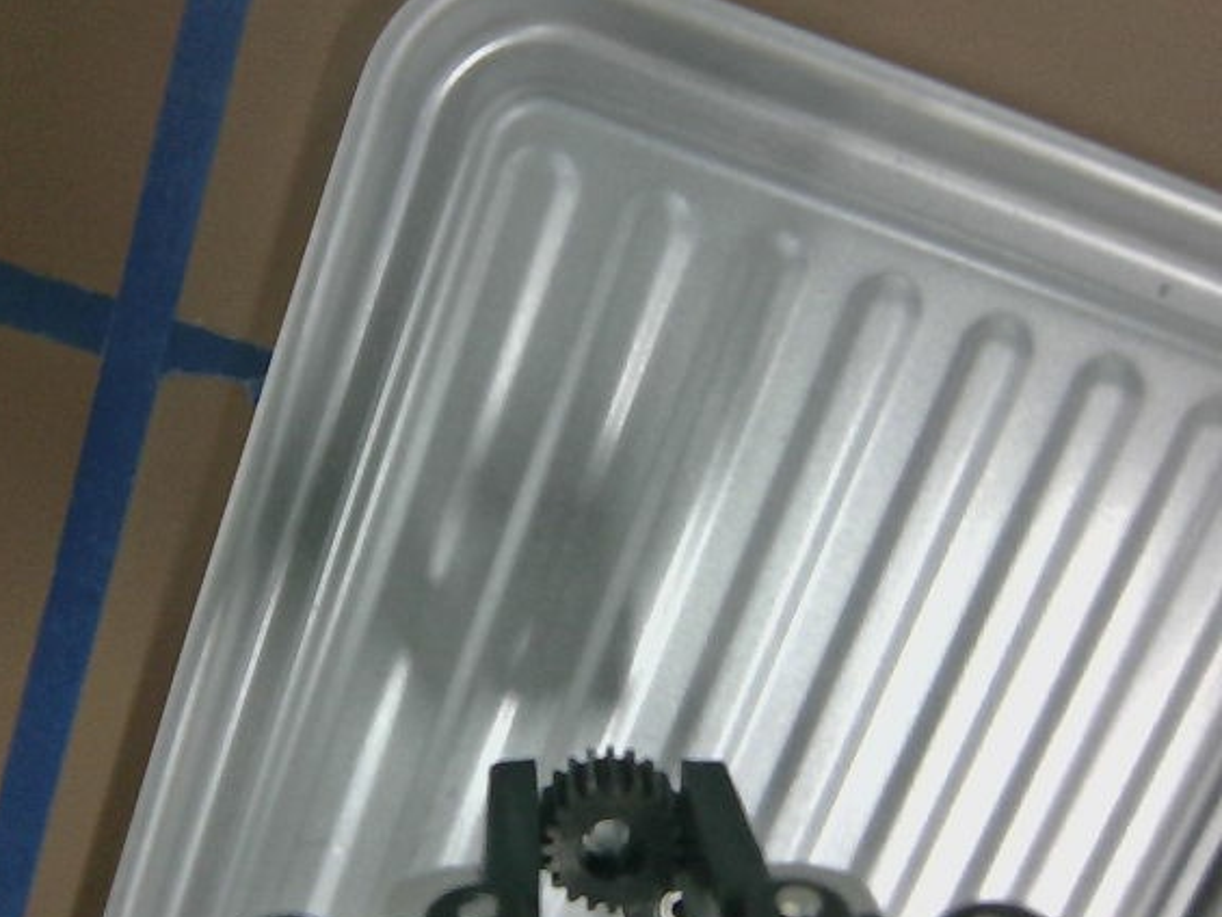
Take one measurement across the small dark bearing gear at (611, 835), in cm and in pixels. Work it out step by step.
True size ≈ 2.0 cm
Edges: (601, 756), (620, 907)
Apparent size = √((620 - 601)² + (907 - 756)²) = 152 px
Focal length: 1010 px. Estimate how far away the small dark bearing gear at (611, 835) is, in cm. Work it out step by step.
Depth = focal length · true size / apparent size = 1010 · 2.0 / 152 = 13.3 cm
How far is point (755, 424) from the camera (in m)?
0.170
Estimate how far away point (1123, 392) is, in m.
0.169
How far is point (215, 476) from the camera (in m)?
0.173
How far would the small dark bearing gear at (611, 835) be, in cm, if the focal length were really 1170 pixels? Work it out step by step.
Depth = focal length · true size / apparent size = 1170 · 2.0 / 152 = 15.4 cm
